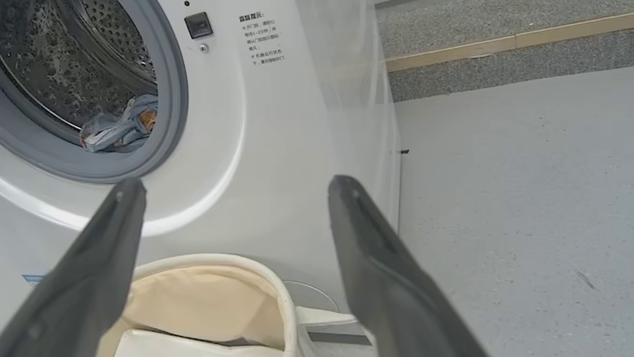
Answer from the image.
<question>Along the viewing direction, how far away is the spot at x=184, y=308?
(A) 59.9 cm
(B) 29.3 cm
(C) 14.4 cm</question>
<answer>(A)</answer>
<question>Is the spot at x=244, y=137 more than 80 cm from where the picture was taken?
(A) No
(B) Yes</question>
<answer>(A)</answer>
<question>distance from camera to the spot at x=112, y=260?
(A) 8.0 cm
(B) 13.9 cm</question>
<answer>(A)</answer>
